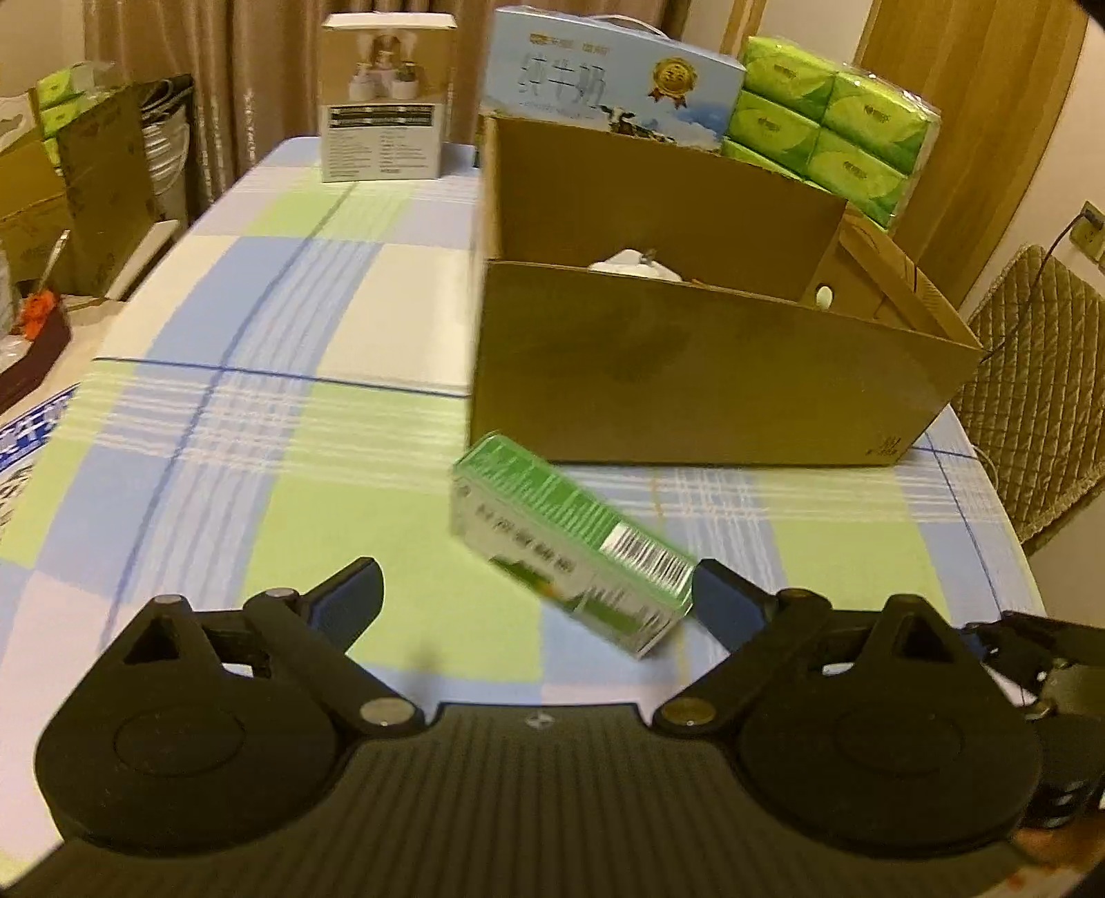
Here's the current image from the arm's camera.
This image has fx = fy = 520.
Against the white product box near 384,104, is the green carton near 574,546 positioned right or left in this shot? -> Right
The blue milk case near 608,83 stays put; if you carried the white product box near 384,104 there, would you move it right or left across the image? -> Right
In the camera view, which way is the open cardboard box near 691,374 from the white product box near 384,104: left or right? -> Right
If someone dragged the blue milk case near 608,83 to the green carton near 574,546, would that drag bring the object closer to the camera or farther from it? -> Closer
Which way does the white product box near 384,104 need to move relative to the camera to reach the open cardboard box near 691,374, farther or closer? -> Closer
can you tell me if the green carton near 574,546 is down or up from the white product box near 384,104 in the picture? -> Down
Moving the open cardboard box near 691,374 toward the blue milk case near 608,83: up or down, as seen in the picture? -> Up
